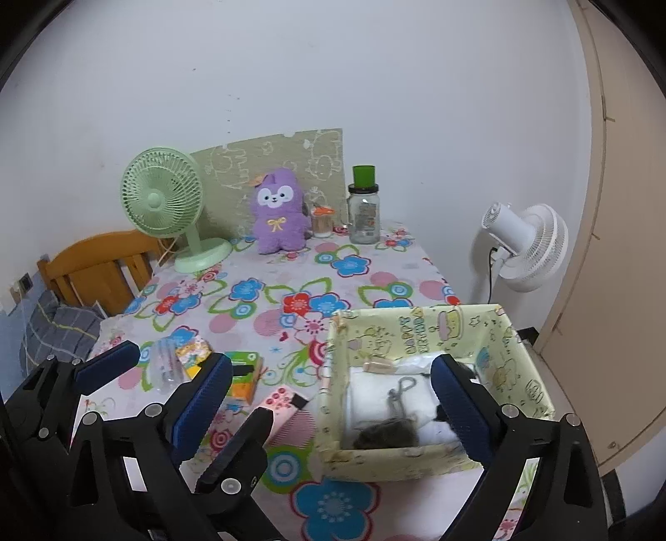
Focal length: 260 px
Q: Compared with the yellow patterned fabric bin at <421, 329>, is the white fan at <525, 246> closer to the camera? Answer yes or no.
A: no
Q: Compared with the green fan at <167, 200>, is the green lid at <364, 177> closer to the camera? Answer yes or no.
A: no
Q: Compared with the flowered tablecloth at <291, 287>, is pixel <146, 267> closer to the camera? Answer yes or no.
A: no
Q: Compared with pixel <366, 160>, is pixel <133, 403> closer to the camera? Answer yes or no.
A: yes
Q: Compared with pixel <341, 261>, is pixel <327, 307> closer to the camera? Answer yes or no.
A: yes
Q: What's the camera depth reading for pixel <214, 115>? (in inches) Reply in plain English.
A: The depth is 21.0 in.
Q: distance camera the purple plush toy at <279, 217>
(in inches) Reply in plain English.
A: It's about 23.2 in away.
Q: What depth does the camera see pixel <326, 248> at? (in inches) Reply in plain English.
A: Its depth is about 24.3 in.
